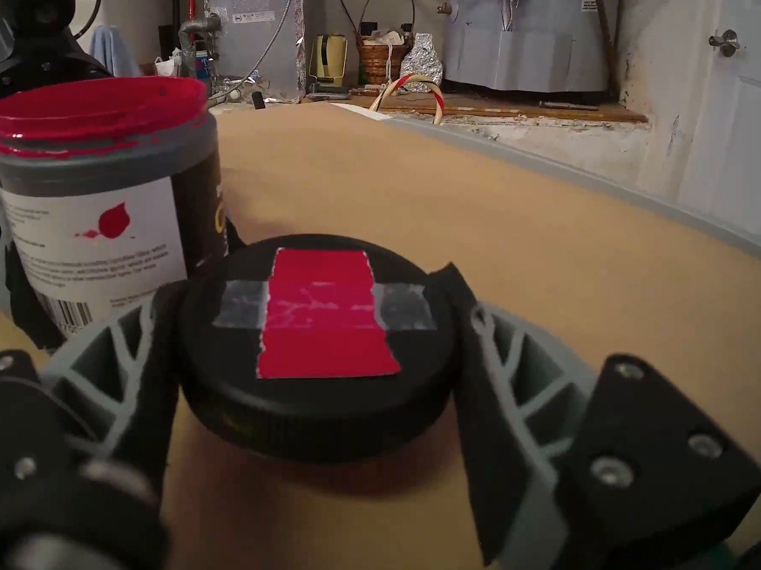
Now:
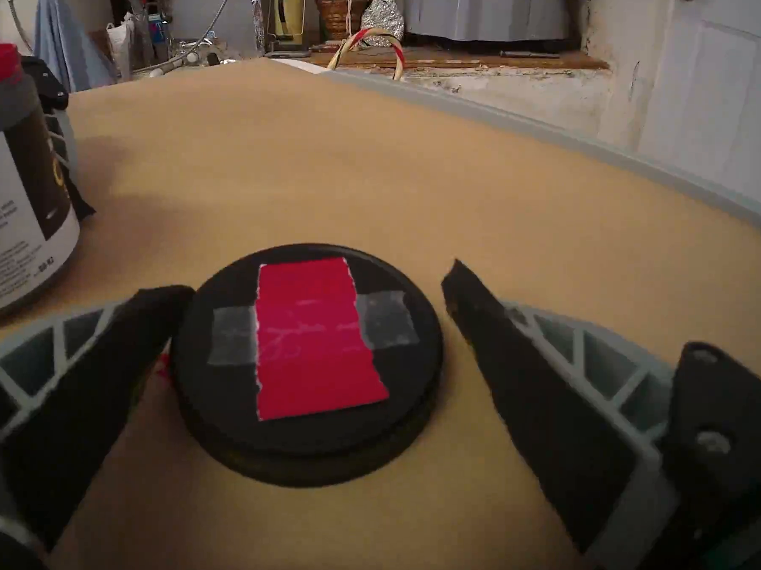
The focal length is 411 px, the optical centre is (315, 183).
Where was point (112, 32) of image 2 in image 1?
[160, 66]
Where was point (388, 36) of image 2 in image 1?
[427, 83]
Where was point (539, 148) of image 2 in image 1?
[613, 203]
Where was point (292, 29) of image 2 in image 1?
[333, 72]
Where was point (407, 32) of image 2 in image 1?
[446, 80]
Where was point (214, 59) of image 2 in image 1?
[258, 98]
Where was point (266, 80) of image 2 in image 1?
[330, 122]
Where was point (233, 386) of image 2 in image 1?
moved
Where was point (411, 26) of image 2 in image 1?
[450, 73]
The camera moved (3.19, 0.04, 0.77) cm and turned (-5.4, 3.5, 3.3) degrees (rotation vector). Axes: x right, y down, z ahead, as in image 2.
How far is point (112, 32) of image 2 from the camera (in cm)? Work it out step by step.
Match in image 1: (160, 66)
Lens distortion: too large to triangulate
Depth by eye ≈ 132.6 cm
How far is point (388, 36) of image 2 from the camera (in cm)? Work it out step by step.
Match in image 1: (427, 83)
Lens distortion: small
Without the rotation = (427, 83) rotated by (5.4, -3.5, -3.3) degrees = (396, 37)
Shift in x = 396 - 388 = 8 px, too small to triangulate
Depth by eye ≈ 114.3 cm
